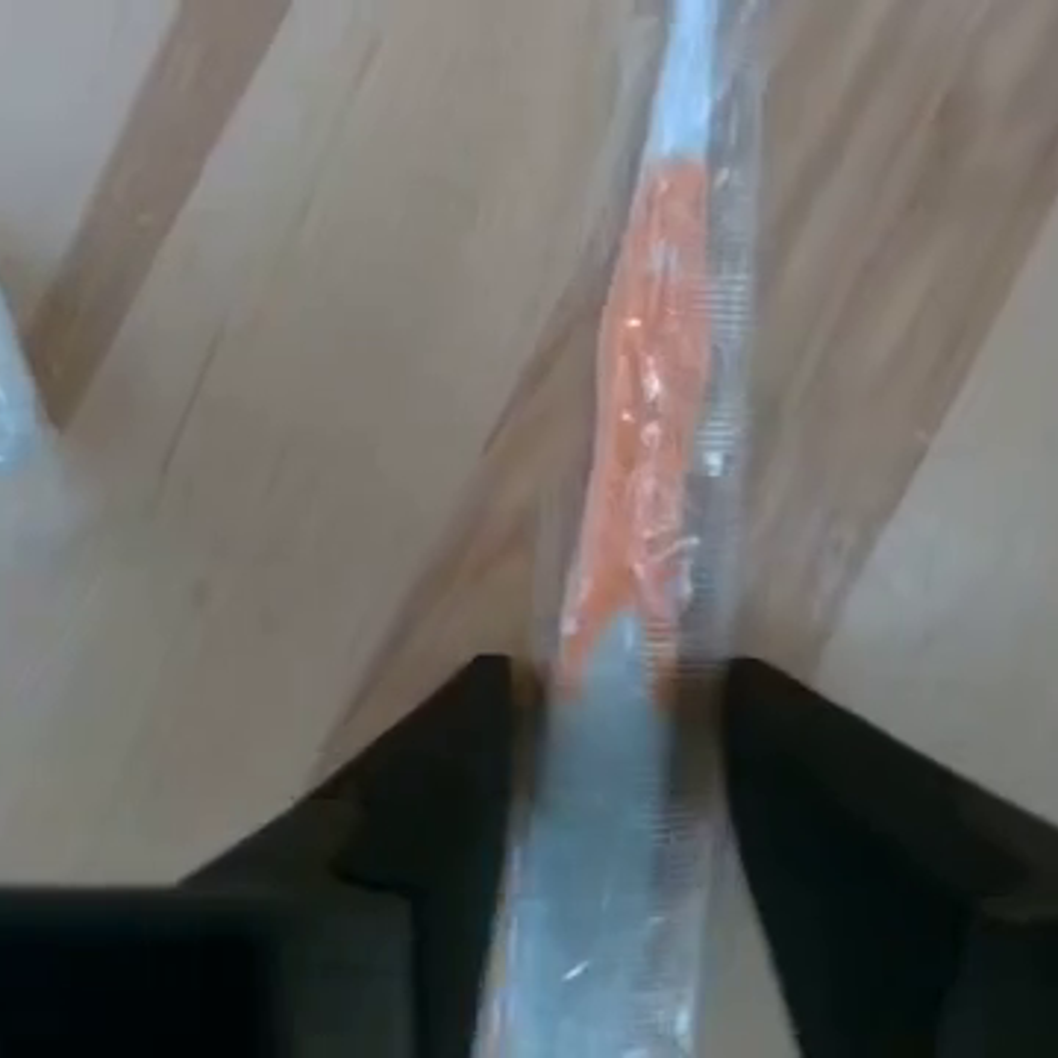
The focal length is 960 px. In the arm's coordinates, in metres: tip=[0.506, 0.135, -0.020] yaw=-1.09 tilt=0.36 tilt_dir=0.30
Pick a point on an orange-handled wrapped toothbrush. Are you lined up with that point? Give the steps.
Orange-handled wrapped toothbrush: at (645, 530)
Going straight down, the gripper lands at: (621, 696)
Error right in the picture: about -0.001 m
Error up in the picture: about 0.019 m
Picture right, in the arm's axes = (cos(yaw), sin(yaw)) = (cos(-1.09), sin(-1.09)) = (0.462, -0.887)
Picture up, in the arm's axes = (-sin(yaw), cos(yaw)) = (0.887, 0.462)
Move = error right * picture right + error up * picture up = -0.001 * (0.462, -0.887) + 0.019 * (0.887, 0.462) = (0.016, 0.010) m
Target = tip + move = (0.506, 0.135) + (0.016, 0.010) = (0.522, 0.145) m
Distance to move = sqrt(0.016^2 + 0.010^2) = 0.019 m
Lined up (within 0.02 m)? 0.019 < 0.02, so yes
